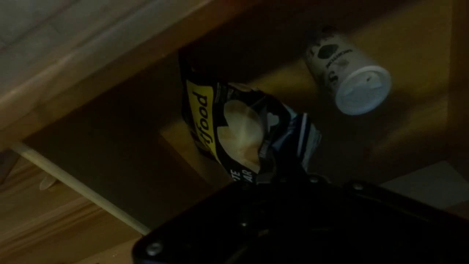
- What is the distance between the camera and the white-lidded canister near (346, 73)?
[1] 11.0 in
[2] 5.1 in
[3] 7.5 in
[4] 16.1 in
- 3
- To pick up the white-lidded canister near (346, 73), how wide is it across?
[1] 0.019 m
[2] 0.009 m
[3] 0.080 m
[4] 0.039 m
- 4
